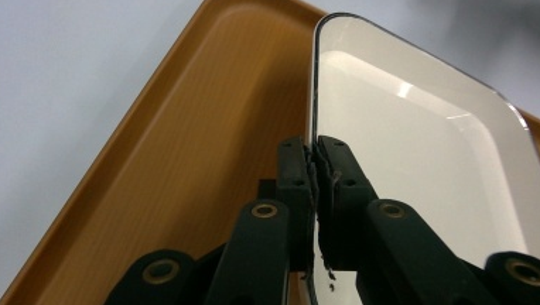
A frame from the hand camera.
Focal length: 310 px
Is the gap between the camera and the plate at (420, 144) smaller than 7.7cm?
No.
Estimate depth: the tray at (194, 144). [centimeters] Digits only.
16.1
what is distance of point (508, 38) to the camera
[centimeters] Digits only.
22.2
